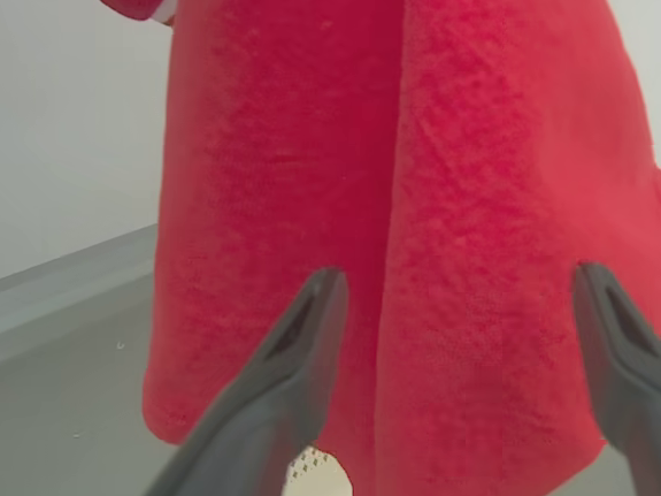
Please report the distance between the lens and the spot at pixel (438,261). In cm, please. I'd estimate 13.3 centimeters.
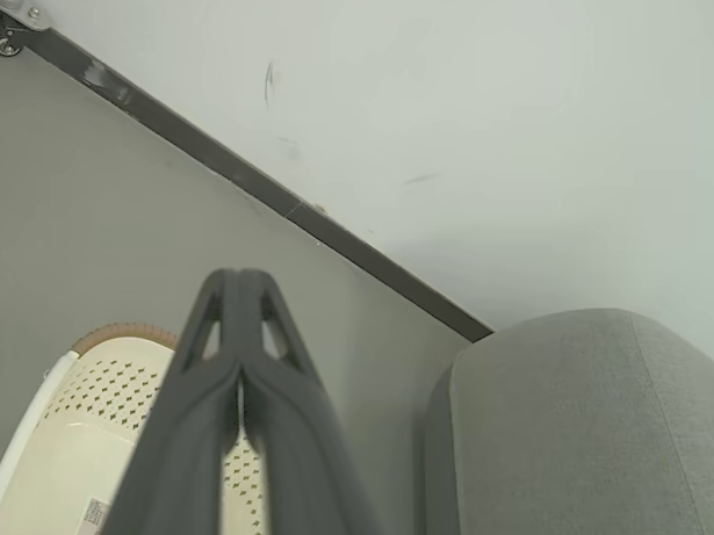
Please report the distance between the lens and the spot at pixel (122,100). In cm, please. I'd estimate 82.0 centimeters.
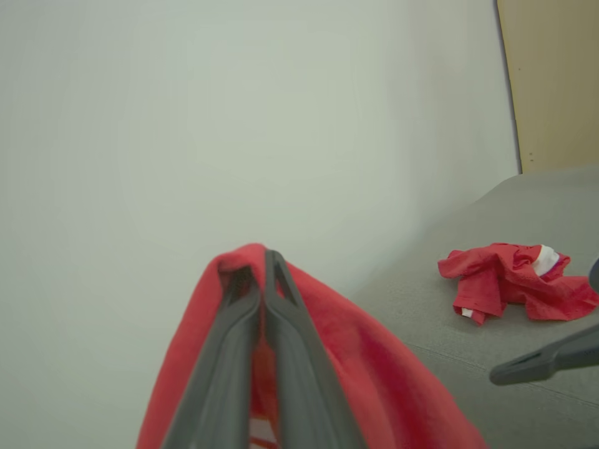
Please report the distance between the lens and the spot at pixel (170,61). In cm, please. I'd estimate 70.0 centimeters.
